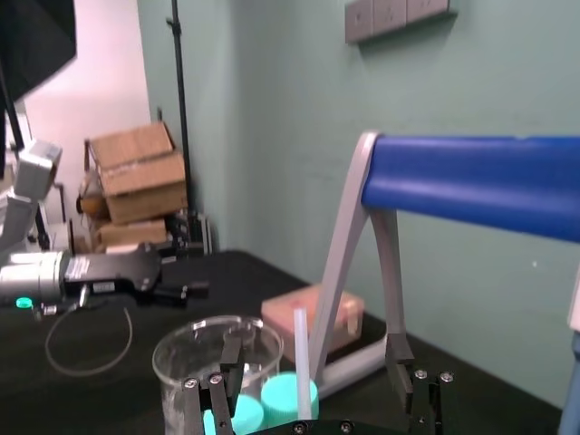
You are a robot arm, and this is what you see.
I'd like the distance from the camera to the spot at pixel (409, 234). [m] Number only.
0.806

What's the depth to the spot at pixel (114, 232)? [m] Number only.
1.639

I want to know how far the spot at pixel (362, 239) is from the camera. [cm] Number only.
92.6

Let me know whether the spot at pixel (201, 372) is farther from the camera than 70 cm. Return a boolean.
False

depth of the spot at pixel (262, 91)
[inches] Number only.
47.9

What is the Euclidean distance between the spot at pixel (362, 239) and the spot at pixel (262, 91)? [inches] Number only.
25.1

